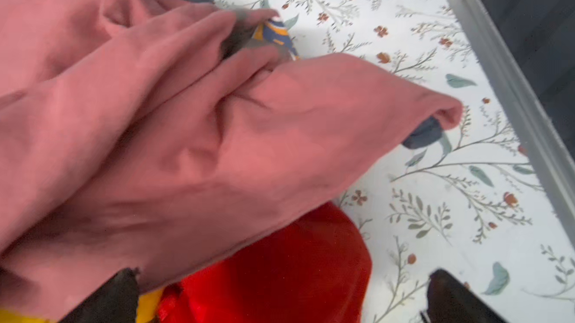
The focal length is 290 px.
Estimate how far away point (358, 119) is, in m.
0.142
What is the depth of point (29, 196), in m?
0.091
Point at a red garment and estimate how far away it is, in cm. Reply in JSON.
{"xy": [259, 321], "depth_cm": 13.5}
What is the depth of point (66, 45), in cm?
13.5
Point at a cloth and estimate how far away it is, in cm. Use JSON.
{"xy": [182, 137], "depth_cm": 13.8}
